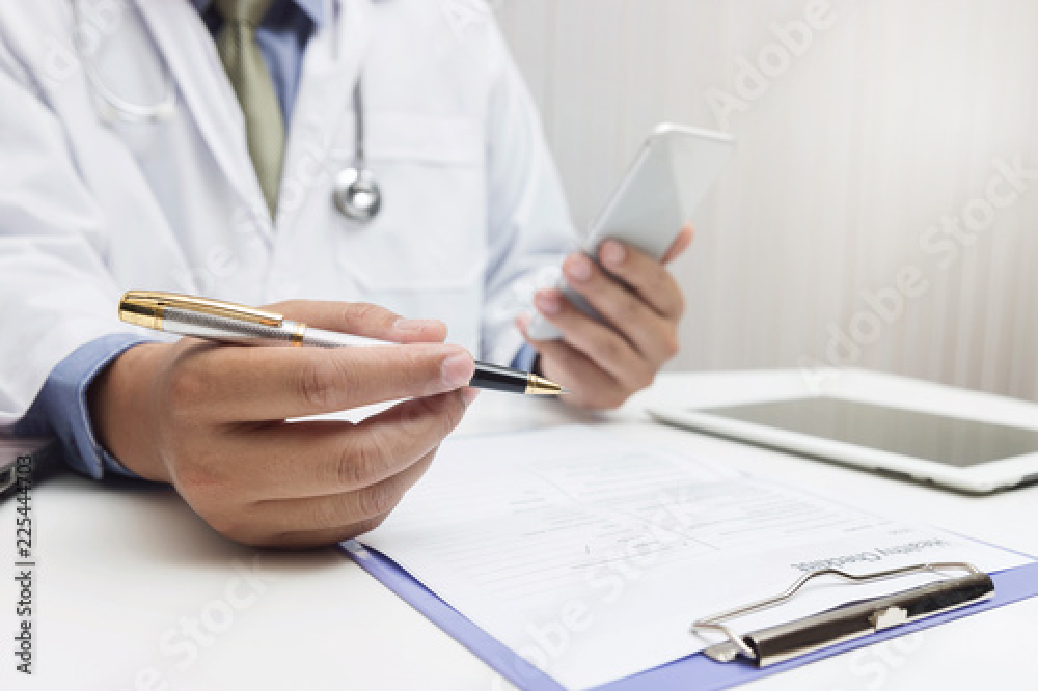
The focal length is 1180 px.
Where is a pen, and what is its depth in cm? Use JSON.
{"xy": [285, 333], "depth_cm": 41.4}
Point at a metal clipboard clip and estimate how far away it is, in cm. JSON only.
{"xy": [845, 615], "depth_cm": 36.4}
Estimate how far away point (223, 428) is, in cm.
41.1
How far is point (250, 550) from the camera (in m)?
0.433
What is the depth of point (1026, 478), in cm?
54.5
